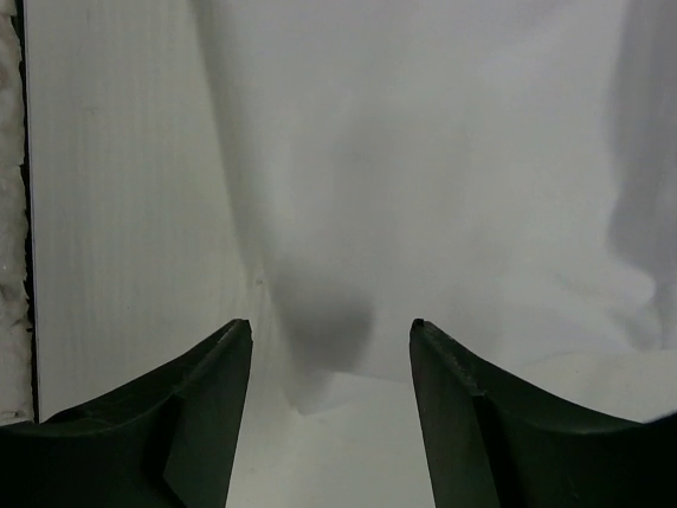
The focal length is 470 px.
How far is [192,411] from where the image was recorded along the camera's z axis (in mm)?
82

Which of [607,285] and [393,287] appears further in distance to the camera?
[607,285]

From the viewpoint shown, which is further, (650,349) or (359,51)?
(650,349)

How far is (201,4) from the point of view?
142 millimetres

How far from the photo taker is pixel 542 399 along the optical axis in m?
0.082

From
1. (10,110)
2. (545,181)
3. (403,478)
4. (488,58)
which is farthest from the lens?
(403,478)

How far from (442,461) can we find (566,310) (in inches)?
5.83

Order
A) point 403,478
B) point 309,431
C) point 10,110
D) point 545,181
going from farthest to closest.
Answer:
point 403,478, point 309,431, point 545,181, point 10,110

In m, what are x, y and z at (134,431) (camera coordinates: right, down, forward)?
(-0.028, 0.024, 0.062)

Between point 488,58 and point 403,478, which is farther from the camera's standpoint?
point 403,478

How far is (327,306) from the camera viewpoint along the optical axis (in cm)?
19.1

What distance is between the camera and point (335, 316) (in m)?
0.194

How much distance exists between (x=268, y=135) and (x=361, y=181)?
0.038 meters

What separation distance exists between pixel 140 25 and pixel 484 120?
0.122 m

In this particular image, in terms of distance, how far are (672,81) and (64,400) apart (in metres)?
0.273

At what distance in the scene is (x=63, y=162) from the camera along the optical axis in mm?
149

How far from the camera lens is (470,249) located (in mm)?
197

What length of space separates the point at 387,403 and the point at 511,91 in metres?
0.143

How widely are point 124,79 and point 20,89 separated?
0.101 ft

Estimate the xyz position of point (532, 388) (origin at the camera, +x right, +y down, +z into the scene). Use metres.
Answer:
(0.037, 0.026, 0.088)

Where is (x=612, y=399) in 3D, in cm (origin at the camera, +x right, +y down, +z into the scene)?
(15.0, 8.0, 25.4)

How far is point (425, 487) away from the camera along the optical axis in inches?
9.71

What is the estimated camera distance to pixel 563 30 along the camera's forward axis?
171 mm
